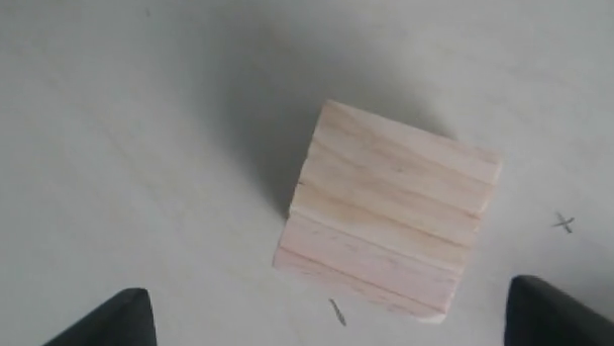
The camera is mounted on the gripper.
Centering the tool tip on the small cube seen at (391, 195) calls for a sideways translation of 2 centimeters right.
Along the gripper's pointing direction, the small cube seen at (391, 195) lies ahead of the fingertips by 5 centimeters.
